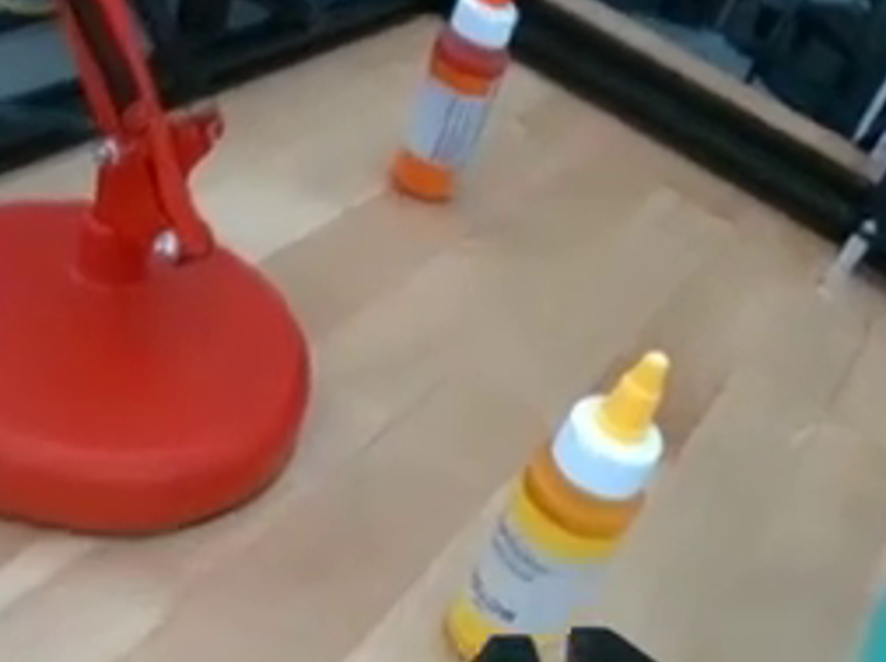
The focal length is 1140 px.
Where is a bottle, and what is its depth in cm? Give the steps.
Pixel: (579, 495)
Endpoints: (520, 477), (617, 540)
Size in pixels = sqrt((617 - 520)^2 + (540 - 477)^2) = 116 px
True size ≈ 3.3 cm
Depth = focal length * true size / size in pixels = 1140 * 3.3 / 116 = 32.4 cm
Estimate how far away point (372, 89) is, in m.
0.631
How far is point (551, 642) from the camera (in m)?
0.357
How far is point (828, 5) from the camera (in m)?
2.887
